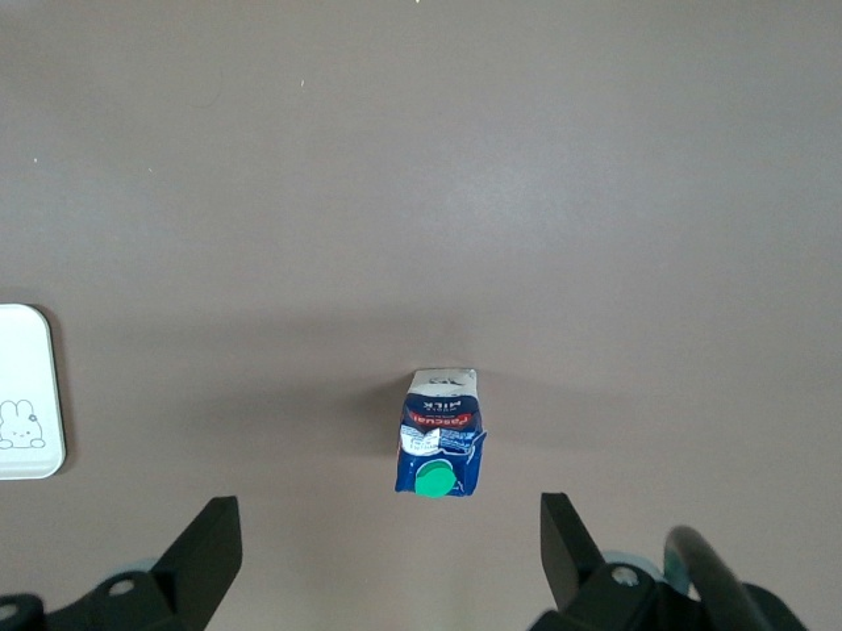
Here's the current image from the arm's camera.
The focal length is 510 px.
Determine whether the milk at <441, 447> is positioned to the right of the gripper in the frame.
Yes
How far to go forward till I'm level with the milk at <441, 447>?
253 mm
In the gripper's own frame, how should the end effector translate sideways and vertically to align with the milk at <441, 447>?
28 mm to the right / 79 mm down
